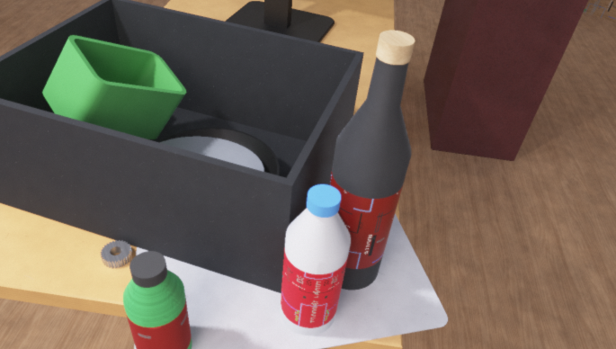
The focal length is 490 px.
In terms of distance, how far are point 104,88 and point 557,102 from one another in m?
2.263

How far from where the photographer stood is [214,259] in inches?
22.46

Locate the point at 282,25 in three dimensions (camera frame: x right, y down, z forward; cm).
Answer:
(-5.6, -32.9, 109.4)

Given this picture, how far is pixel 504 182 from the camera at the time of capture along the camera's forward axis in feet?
6.015

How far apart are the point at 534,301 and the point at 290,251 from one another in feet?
3.978

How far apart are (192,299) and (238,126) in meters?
0.338

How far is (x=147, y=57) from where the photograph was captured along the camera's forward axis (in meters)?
0.685

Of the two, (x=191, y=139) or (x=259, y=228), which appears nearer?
(x=259, y=228)

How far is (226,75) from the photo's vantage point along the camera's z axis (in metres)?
0.767

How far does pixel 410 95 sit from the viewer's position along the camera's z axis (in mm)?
2255

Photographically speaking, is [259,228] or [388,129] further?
[259,228]

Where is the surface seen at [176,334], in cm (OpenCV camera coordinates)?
(-12.4, 15.0, 45.9)

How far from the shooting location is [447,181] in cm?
181.0

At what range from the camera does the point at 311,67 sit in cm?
71.2

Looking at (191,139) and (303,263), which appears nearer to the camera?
(303,263)

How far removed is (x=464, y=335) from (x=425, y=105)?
3.797 feet

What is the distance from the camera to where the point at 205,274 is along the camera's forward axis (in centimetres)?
58.2
